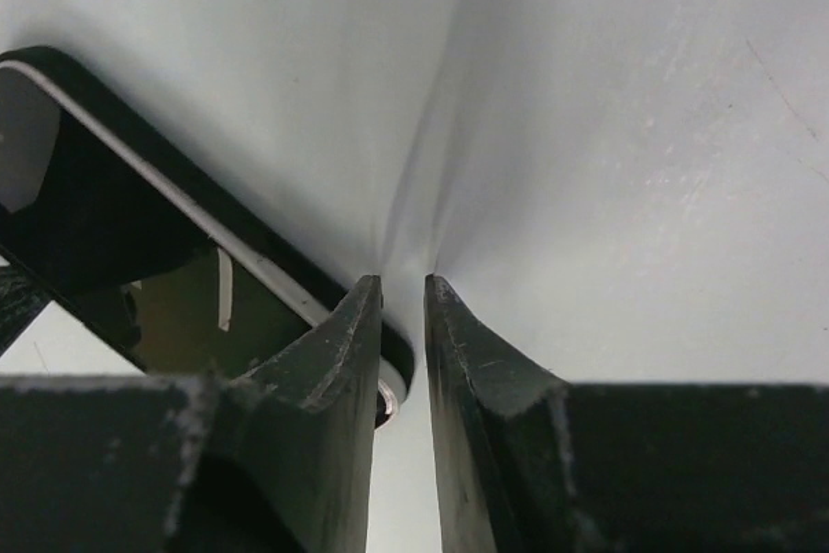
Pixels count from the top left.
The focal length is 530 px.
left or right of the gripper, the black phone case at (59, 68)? left
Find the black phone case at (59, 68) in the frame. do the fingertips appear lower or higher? lower
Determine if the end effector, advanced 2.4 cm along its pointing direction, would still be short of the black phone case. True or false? true
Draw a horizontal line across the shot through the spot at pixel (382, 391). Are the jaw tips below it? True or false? false
